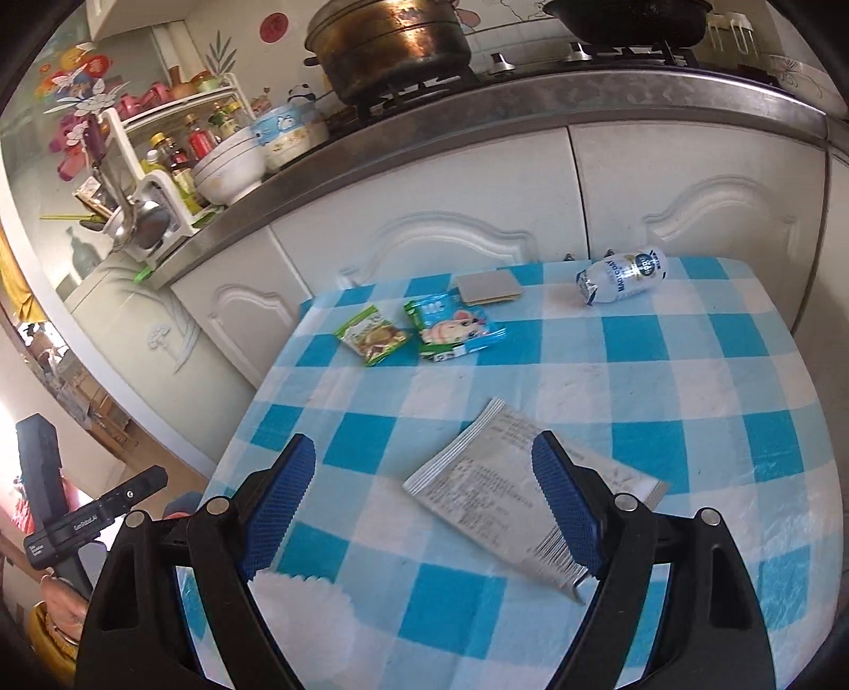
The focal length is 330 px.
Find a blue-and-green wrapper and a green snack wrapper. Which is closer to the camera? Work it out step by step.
Blue-and-green wrapper: pixel (457, 329), depth ~ 30.0 cm
Green snack wrapper: pixel (371, 335), depth ~ 33.0 cm
Depths: 30.0 < 33.0
Closer: blue-and-green wrapper
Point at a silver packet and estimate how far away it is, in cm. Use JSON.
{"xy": [493, 488], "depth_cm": 18.7}
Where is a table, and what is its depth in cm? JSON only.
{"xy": [690, 382], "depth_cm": 19.1}
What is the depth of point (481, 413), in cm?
24.7
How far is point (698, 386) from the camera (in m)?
0.185
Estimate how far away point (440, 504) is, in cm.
19.5
